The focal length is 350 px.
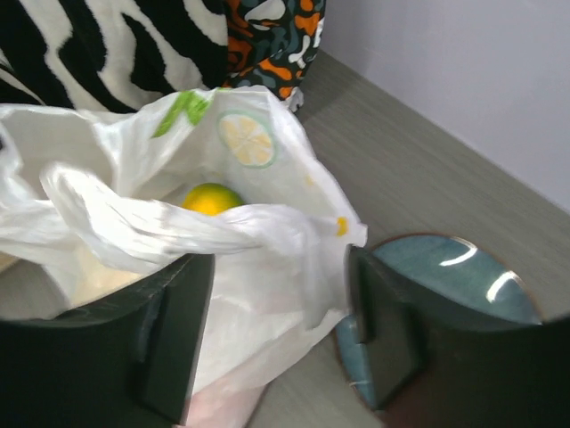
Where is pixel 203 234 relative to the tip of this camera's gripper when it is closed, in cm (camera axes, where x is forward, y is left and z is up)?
(2.1, 3.8, 0.8)

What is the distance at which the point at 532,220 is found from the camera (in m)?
0.42

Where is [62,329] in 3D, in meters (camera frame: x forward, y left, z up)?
(0.052, 0.034, -0.017)

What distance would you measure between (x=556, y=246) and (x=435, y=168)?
16.2cm

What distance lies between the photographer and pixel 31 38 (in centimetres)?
37.7

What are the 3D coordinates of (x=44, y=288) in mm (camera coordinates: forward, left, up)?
(443, 311, -96)

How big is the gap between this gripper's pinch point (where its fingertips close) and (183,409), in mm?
66

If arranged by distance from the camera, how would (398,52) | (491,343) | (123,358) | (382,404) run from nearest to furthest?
1. (491,343)
2. (123,358)
3. (382,404)
4. (398,52)

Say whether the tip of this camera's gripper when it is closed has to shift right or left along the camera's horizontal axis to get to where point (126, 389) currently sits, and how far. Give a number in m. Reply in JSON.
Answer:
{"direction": "left", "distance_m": 0.030}

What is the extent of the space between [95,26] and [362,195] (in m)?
0.34

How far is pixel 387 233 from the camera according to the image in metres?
0.43

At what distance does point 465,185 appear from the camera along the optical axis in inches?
17.54

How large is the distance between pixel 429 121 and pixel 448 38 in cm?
12.2

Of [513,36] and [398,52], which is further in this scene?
[398,52]

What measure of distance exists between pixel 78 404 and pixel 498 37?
44.2cm

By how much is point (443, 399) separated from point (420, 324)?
15mm

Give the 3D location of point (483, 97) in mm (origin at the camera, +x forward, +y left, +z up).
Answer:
(409, -233, 137)

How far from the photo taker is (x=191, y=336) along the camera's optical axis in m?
0.12

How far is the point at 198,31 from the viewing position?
1.228 ft

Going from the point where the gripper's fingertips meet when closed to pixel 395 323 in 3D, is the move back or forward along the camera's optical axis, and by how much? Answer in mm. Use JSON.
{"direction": "back", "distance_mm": 59}

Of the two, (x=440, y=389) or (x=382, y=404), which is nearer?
(x=440, y=389)

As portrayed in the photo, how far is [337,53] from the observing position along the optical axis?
55.5 cm

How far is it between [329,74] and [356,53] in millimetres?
52

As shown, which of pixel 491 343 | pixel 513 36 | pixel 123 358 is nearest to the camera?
pixel 491 343

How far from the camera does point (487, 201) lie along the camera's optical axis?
433 mm

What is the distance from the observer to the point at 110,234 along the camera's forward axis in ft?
0.52
